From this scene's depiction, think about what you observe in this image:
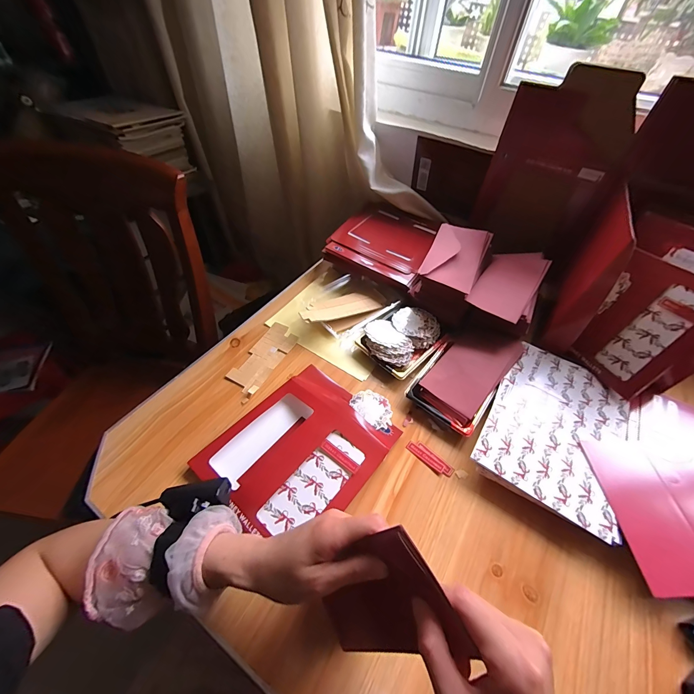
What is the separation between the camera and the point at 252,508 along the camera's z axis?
0.384 metres

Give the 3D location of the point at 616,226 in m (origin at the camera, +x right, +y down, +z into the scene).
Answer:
(0.391, -0.175, 0.454)

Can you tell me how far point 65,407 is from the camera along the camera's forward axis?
2.689 feet

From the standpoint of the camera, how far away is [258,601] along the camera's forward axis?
13.53 inches

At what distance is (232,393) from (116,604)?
27.3 cm

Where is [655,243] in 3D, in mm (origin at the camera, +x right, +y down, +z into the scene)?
(488, -164, 494)

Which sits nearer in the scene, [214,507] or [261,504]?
[214,507]

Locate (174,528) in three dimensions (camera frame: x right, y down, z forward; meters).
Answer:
(-0.178, 0.188, 0.323)

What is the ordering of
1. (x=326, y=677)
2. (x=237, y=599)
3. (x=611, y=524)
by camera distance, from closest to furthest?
(x=326, y=677) → (x=237, y=599) → (x=611, y=524)

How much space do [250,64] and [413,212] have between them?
53.3cm

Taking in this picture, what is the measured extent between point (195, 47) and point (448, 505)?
47.36 inches

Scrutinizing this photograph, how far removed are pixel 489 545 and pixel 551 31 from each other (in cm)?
120.7

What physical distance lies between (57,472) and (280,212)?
99.9 cm

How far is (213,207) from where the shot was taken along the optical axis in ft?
3.672

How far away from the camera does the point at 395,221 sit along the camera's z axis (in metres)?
0.765

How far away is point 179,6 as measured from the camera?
752mm

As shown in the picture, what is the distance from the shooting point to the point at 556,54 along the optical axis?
84.1 cm

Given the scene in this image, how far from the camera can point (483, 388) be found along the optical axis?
0.507 meters

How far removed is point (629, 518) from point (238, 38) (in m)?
1.142

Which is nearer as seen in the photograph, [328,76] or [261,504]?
[261,504]

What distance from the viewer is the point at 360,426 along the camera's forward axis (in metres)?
0.464

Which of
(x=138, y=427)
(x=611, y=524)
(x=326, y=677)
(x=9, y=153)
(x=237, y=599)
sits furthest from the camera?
(x=9, y=153)
